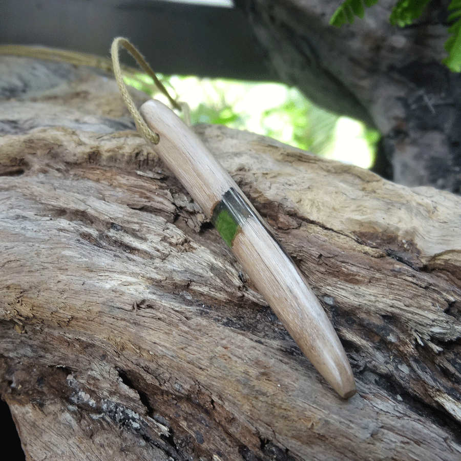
- How distant is the wooden pendant at (251, 243) from the beige cord loop at (125, 91)? Tell me briefly.
- They're about 1.7 inches apart.
- What's the real length of the wooden pendant, longest dimension? Tell me briefly.
- Roughly 2.6 inches at its longest.
- How much distance separates the camera from the beige cord loop at (125, 91)? Tell me briefly.
- I'd estimate 3.9 inches.
